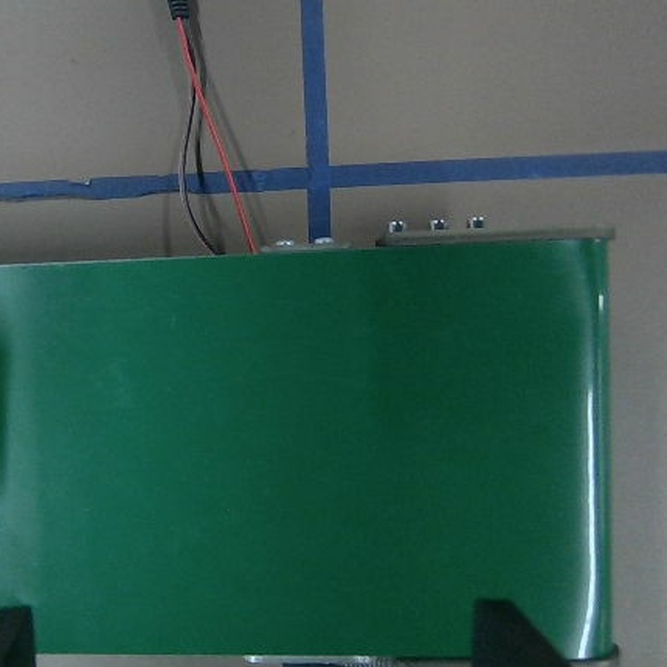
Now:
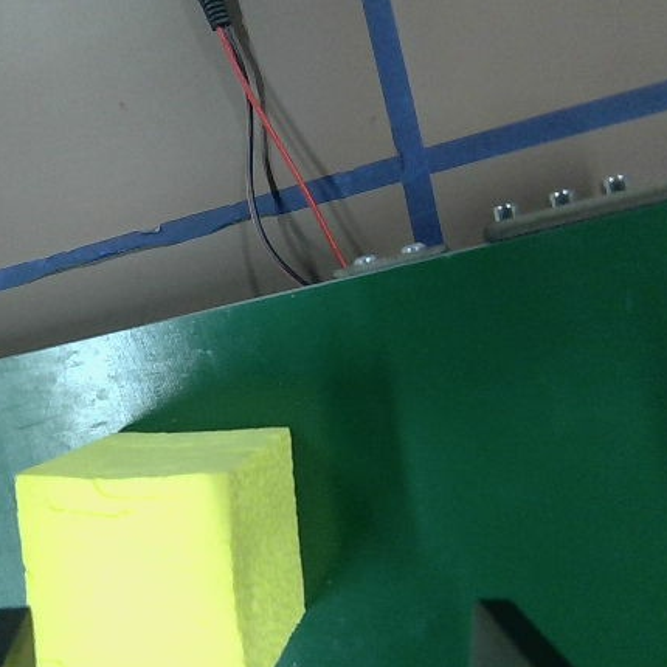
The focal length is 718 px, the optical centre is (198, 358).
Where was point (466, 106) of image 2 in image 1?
[368, 140]
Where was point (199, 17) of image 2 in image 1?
[161, 5]
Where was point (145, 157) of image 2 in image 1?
[86, 115]
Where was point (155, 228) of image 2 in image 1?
[85, 181]
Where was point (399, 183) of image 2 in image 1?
[304, 190]
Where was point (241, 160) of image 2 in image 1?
[175, 139]
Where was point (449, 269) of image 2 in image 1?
[352, 259]
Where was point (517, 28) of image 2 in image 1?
[416, 88]
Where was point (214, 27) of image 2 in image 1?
[174, 16]
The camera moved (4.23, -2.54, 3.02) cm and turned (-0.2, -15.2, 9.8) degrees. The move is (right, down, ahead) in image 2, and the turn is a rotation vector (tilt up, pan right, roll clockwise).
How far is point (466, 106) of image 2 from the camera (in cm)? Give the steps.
Same point in image 1: (368, 140)
Lens distortion: small
With the camera's turn undone = (368, 140) rotated by (0.2, 15.2, -9.8) degrees = (541, 70)
Parallax in x = 541 - 466 = 75 px
Pixels from centre = 541 - 198 = 343 px
Depth = (focal length × move right - pixels from centre × move ahead) / parallax = (718 × 4.23 - 343 × 3.02) / 75 = (3037.14 - 1035.86) / 75 = 2001.28 / 75 = 26.7 cm
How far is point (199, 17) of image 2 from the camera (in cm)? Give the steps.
Same point in image 1: (161, 5)
Lens distortion: small
With the camera's turn undone = (161, 5) rotated by (0.2, 15.2, -9.8) degrees = (292, -7)
Parallax in x = 292 - 199 = 93 px
Pixels from centre = 292 - 198 = 94 px
Depth = (focal length × move right - pixels from centre × move ahead) / parallax = (718 × 4.23 - 94 × 3.02) / 93 = (3037.14 - 283.88) / 93 = 2753.26 / 93 = 29.6 cm
